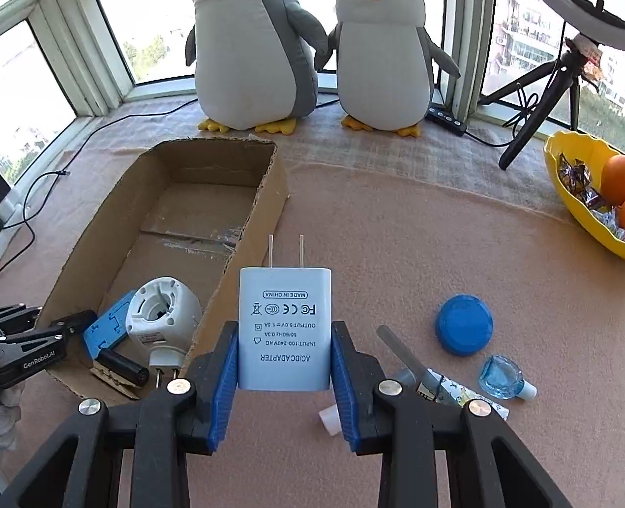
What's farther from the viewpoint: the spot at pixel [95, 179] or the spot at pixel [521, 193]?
spot at pixel [95, 179]

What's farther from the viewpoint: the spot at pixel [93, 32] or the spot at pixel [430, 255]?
spot at pixel [93, 32]

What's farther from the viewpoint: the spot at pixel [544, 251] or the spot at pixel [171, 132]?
spot at pixel [171, 132]

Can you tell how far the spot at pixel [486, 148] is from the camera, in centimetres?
35.1

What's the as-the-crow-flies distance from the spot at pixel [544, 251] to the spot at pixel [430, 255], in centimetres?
14.2

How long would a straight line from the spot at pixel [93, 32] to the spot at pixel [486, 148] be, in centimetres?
75.1

